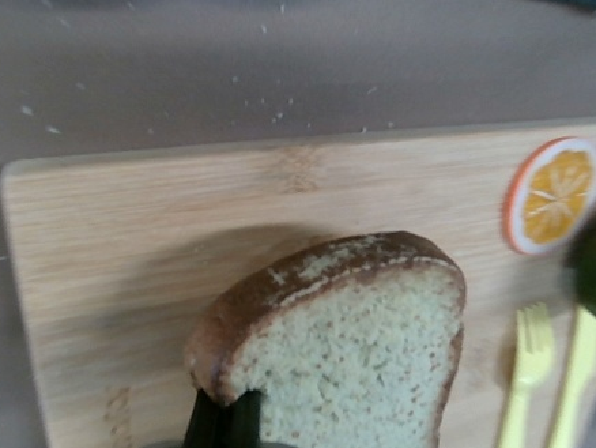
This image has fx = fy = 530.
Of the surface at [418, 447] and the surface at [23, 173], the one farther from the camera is the surface at [418, 447].
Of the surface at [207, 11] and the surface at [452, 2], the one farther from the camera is the surface at [452, 2].
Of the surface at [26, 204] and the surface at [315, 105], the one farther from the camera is the surface at [315, 105].
